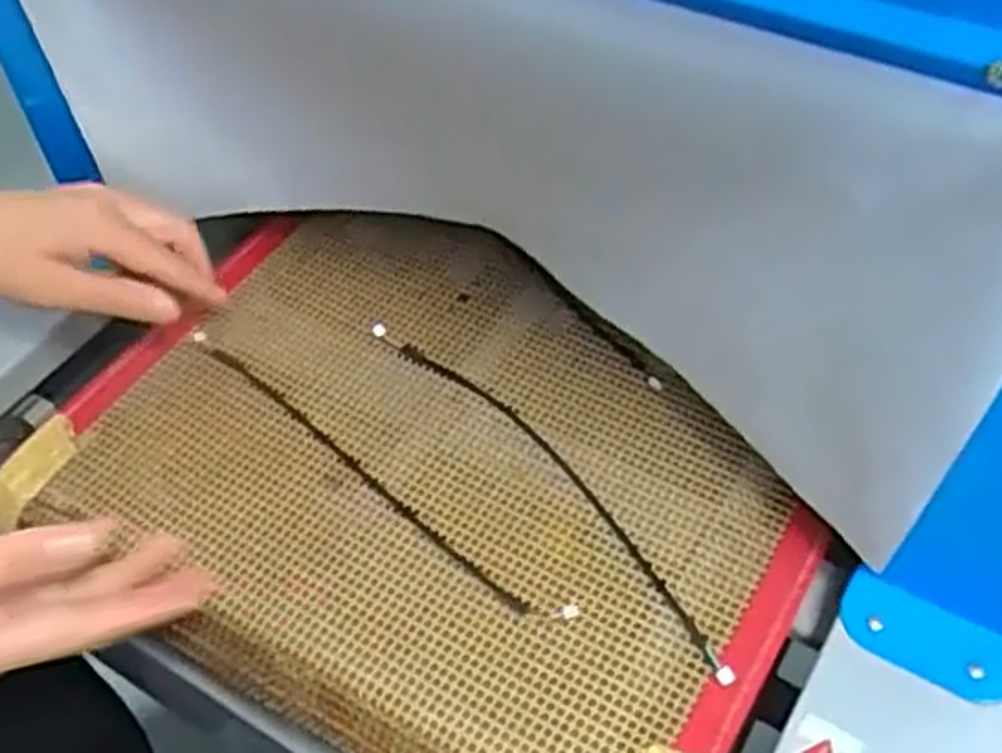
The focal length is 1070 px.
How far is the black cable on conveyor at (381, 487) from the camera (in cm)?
55.8
